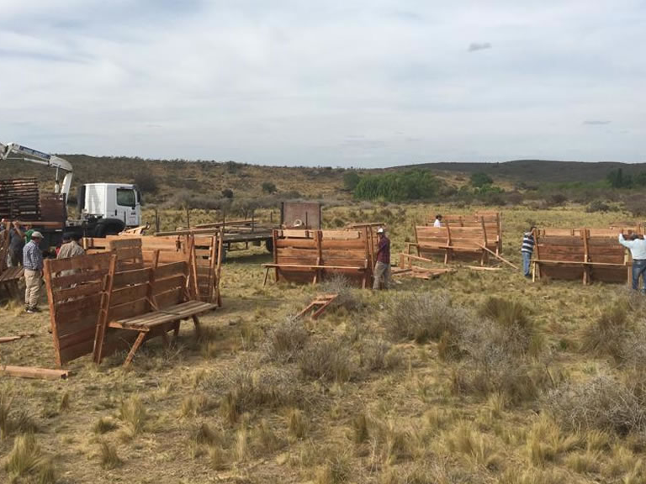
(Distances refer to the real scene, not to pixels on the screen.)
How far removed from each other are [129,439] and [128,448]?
0.55ft

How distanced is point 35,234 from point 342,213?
112ft

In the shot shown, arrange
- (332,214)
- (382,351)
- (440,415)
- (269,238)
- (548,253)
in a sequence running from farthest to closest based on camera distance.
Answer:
(332,214), (269,238), (548,253), (382,351), (440,415)

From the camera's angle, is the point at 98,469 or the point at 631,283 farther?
the point at 631,283

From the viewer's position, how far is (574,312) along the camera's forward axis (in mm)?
12158

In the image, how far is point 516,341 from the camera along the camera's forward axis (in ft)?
29.3

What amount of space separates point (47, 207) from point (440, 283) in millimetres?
14252

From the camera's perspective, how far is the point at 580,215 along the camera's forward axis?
41.2 m

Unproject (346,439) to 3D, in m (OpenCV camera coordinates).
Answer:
(0.21, 1.84, 5.86)

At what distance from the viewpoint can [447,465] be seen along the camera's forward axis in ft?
17.2

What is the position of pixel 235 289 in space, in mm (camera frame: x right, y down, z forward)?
(-2101, 1146, 15004)

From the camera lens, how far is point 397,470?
16.7ft

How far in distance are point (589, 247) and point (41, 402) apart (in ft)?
44.7

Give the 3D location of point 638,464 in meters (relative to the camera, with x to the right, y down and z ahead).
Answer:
(2.57, 1.81, 5.24)

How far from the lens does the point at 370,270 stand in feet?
49.0

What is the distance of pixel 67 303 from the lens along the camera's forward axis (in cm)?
774

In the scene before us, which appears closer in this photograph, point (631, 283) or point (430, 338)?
point (430, 338)

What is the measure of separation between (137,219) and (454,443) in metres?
19.8

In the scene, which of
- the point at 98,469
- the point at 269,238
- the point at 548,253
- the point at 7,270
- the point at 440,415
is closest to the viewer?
the point at 98,469

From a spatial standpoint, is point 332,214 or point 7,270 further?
point 332,214

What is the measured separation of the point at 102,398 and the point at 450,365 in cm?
436

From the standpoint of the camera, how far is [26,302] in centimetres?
1211

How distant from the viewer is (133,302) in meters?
8.67
